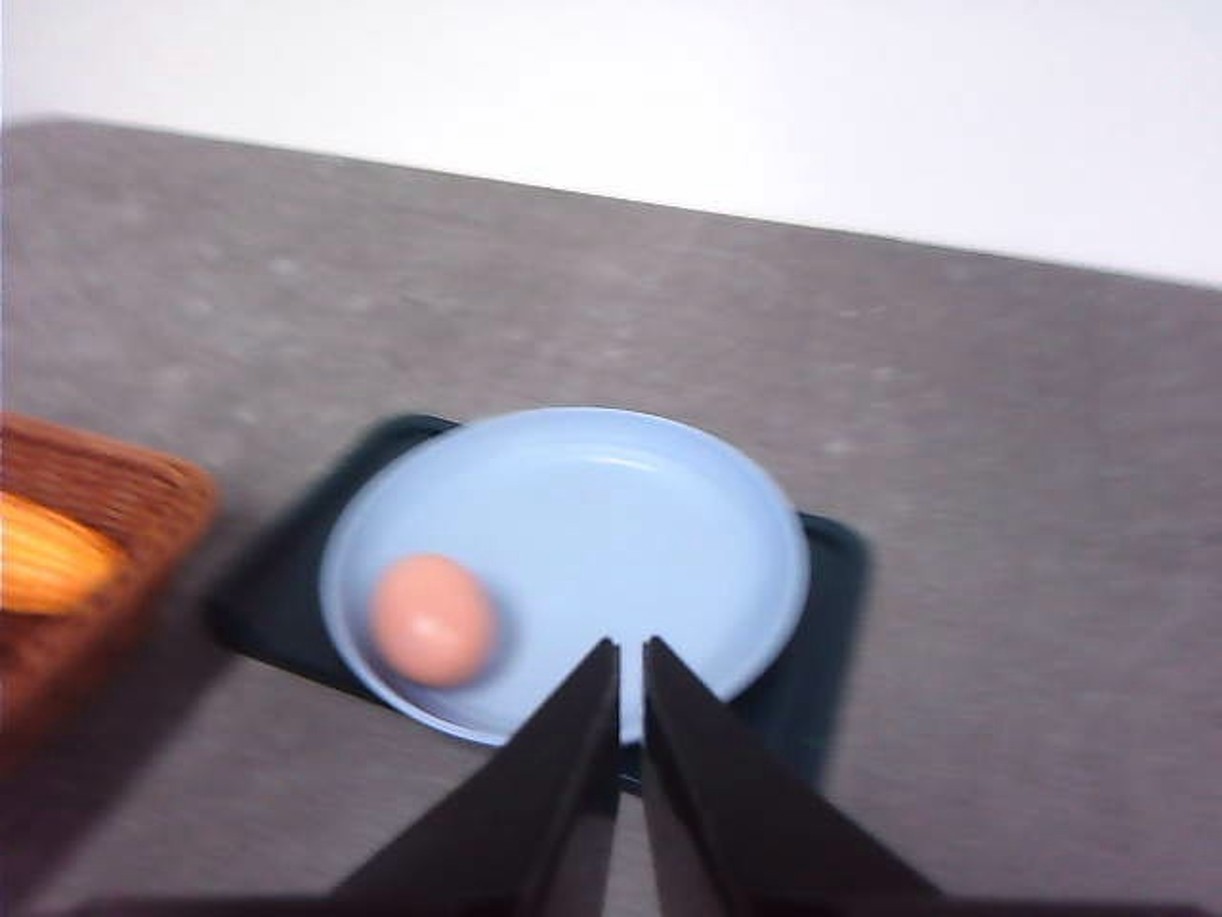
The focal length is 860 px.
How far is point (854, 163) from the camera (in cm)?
66.3
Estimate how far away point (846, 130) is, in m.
0.650
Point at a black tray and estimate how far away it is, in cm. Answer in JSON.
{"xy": [264, 612], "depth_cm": 37.1}
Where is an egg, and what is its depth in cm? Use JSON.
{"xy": [430, 610], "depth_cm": 32.4}
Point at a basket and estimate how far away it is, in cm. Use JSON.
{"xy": [146, 497], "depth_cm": 36.0}
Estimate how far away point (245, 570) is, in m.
0.387
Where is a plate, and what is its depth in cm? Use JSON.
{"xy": [625, 526], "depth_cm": 41.0}
